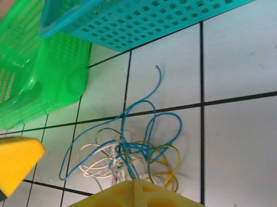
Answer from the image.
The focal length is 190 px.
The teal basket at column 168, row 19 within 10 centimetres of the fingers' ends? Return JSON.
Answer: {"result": false}
